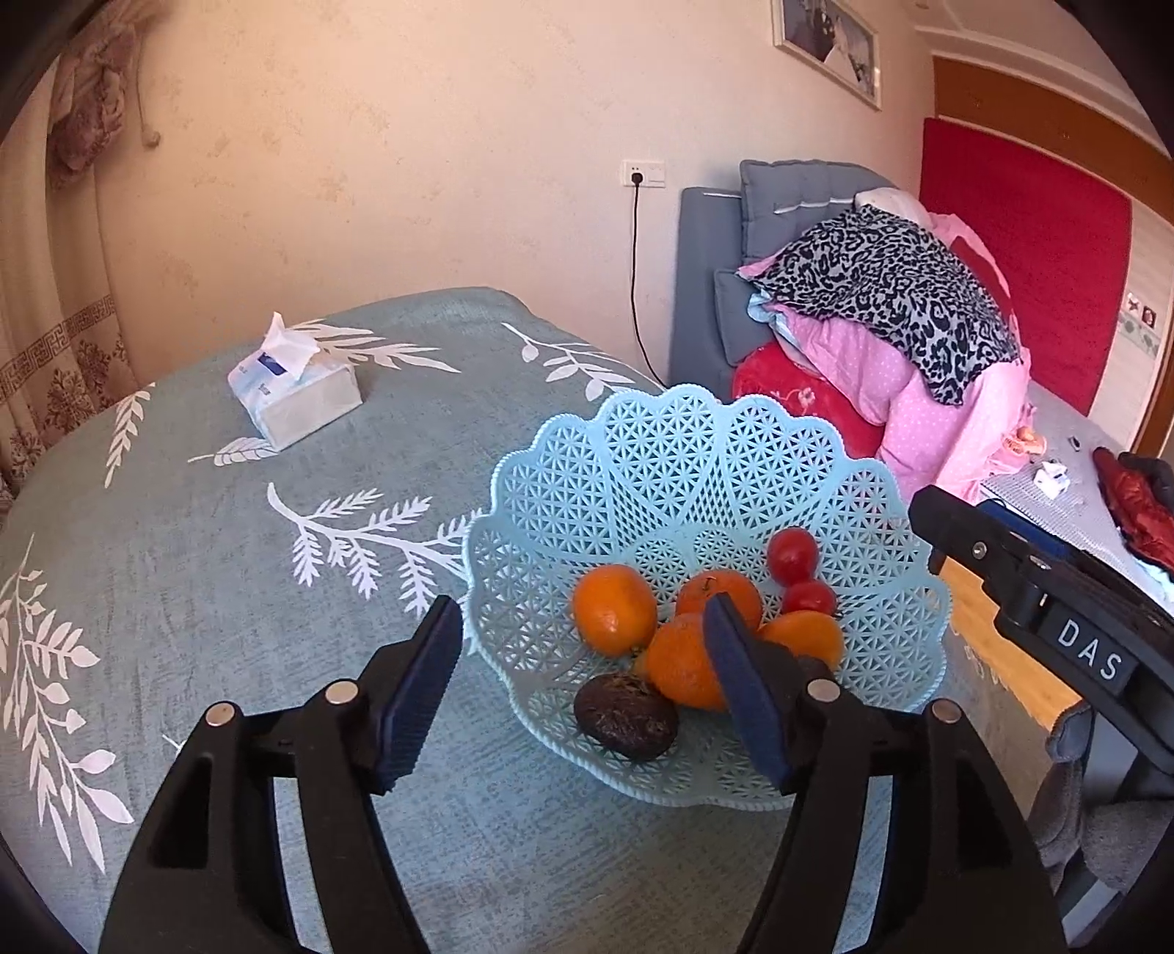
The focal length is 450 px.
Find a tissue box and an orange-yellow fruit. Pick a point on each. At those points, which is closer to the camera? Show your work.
Tissue box: pixel (287, 409), depth ≈ 29.5 cm
Orange-yellow fruit: pixel (613, 604), depth ≈ 18.0 cm
Compare the depths: 18.0 < 29.5
Answer: orange-yellow fruit
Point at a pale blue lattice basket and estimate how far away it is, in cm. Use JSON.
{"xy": [674, 485], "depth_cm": 25.5}
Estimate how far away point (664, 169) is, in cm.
119.5
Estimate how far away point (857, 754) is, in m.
0.053
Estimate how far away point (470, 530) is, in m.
0.178
